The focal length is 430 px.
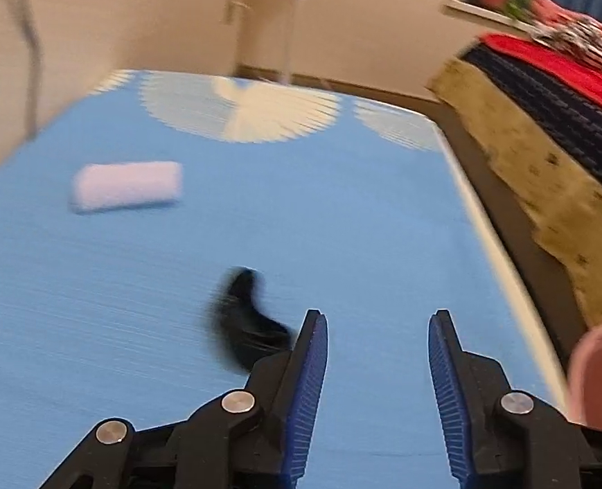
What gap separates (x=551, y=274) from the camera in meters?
0.582

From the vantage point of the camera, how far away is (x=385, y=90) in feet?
5.239

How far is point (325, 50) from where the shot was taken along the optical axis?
1.502m

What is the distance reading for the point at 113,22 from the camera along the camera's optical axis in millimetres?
506

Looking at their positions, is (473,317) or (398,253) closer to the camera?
(473,317)

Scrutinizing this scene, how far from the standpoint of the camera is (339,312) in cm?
27.2

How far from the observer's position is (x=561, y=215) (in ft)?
1.814

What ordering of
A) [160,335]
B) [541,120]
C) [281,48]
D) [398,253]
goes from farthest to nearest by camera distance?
[281,48]
[541,120]
[398,253]
[160,335]

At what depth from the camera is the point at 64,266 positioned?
264 mm

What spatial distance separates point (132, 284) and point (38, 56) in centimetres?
28.8

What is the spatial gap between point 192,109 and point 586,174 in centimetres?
55.2

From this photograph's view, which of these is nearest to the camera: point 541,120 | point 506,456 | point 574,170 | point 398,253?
point 506,456

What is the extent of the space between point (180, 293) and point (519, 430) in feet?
0.761

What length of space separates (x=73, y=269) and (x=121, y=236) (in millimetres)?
48

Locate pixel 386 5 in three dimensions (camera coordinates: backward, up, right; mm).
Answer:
(-1388, 890, 288)

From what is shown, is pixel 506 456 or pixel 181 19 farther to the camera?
pixel 181 19

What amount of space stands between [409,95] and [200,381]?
1.620 meters

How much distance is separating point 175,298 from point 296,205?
0.145 m

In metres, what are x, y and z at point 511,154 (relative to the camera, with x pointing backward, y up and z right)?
(-0.747, 0.176, 0.408)

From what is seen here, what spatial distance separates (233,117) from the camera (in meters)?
0.494

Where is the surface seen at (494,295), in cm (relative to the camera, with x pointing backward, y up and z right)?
(-29.0, -3.9, 14.1)

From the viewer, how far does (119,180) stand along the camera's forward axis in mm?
332

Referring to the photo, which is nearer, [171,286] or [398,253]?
[171,286]
